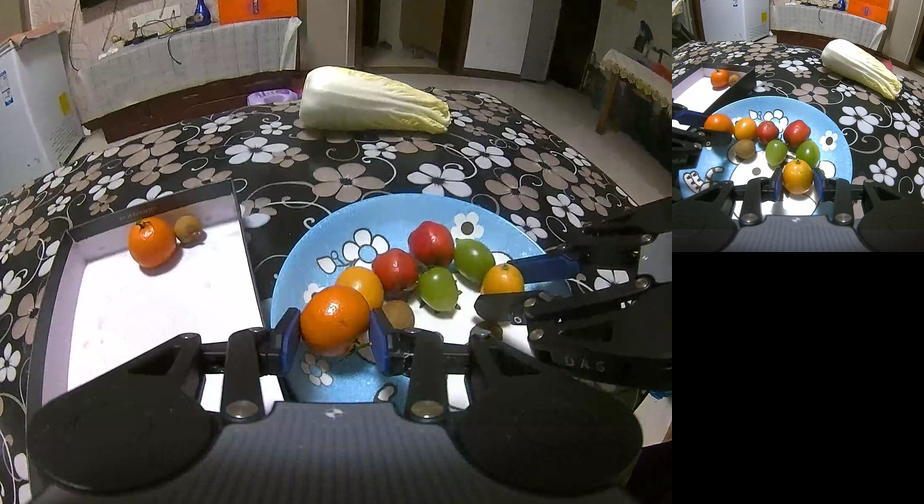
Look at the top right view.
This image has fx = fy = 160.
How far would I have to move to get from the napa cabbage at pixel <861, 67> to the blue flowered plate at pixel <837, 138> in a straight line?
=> 20.7 cm
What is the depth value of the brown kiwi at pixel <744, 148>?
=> 18.6 cm
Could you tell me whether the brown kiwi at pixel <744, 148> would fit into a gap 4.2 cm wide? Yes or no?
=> yes
